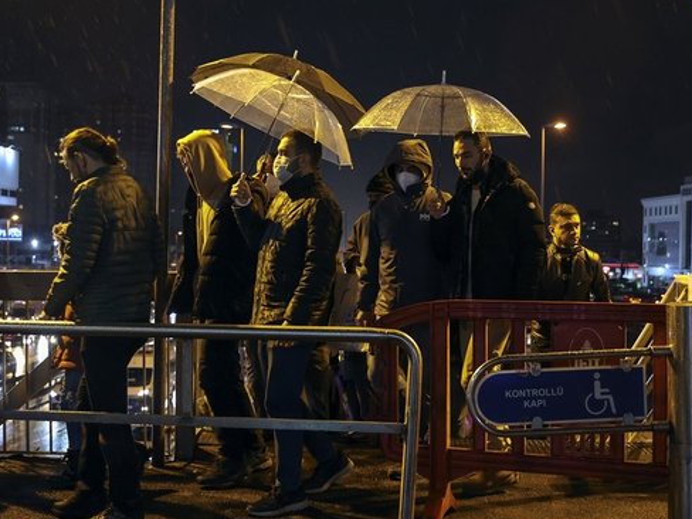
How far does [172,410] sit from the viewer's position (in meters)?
7.63

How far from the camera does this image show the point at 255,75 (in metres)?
6.43

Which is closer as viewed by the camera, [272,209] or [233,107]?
[272,209]

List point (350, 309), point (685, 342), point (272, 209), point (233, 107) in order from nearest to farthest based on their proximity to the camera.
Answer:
point (685, 342) < point (272, 209) < point (233, 107) < point (350, 309)

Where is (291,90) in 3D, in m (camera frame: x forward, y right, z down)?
(6.35, -0.38, -1.18)

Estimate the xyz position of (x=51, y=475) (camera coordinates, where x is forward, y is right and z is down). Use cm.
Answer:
(614, -198, 146)

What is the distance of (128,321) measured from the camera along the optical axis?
4.93m

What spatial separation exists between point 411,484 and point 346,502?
3.79 ft

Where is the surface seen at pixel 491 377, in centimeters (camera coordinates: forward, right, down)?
(457, 71, 58)

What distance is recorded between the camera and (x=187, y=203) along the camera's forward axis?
20.5 feet

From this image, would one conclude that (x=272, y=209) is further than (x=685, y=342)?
Yes

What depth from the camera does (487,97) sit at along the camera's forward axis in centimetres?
686

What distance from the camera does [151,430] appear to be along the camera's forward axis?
21.6ft

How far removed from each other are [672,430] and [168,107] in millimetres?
3914

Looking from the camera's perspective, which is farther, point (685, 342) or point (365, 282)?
point (365, 282)

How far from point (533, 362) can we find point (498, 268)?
5.02 feet

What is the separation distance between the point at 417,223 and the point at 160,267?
1.71m

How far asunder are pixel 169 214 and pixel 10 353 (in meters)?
2.11

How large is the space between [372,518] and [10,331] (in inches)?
89.1

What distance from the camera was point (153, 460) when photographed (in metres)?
6.37

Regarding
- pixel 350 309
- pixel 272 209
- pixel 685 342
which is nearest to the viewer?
pixel 685 342

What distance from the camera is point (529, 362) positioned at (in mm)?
4539

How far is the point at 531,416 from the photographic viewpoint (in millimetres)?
4606
